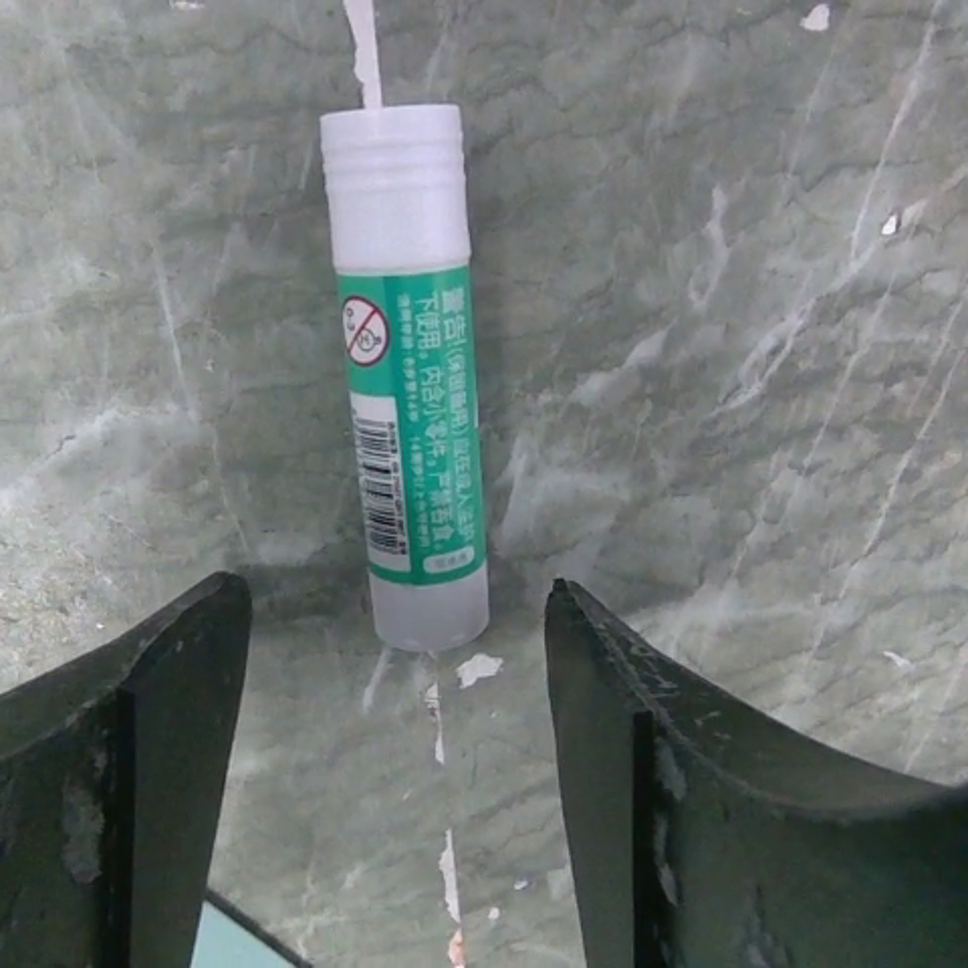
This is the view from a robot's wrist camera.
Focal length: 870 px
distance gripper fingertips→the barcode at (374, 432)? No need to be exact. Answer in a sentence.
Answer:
The straight-line distance between the gripper tips and the barcode at (374, 432) is 0.03 metres.
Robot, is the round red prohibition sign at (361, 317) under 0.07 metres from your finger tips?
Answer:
yes
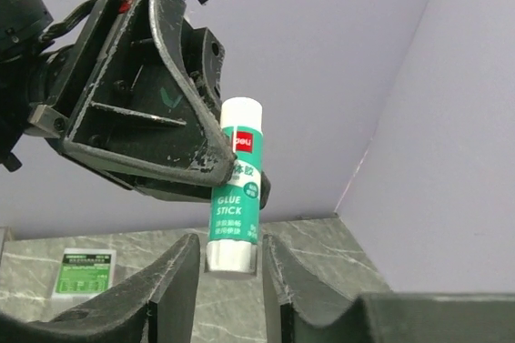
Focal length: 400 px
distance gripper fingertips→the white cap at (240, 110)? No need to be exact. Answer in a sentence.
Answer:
The straight-line distance between the gripper tips and the white cap at (240, 110) is 0.06 metres.
